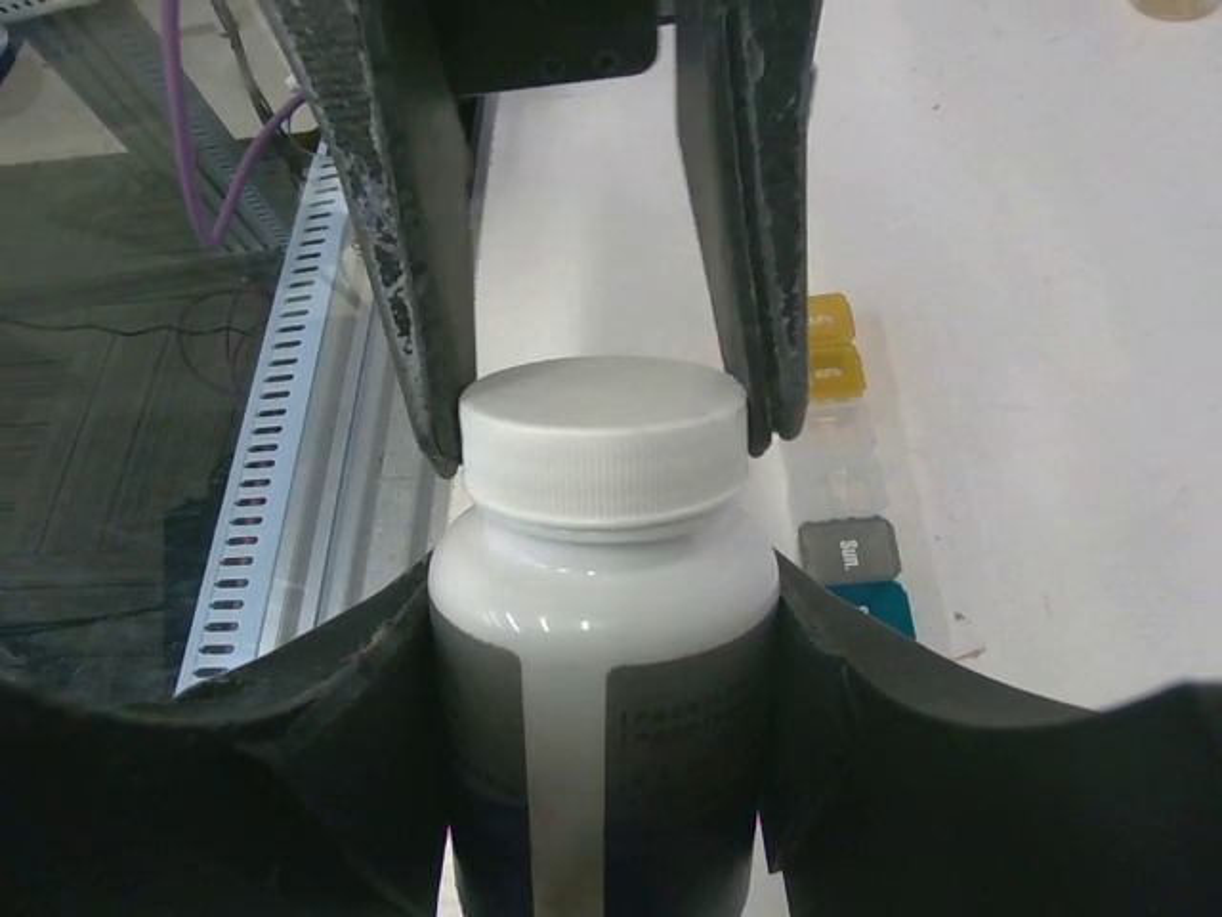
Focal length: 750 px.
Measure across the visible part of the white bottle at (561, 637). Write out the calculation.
Physical span ≈ 4.7 cm
Edge pixels: (436, 637), (770, 637)
Span in the image = 770 − 436 = 334 px
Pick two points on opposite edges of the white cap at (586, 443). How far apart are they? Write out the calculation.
Physical span ≈ 3.7 cm
Edge pixels: (464, 443), (745, 443)
Span in the image = 745 − 464 = 281 px
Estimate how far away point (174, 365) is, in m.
1.199
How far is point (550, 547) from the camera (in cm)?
9.5
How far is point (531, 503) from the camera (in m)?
0.093
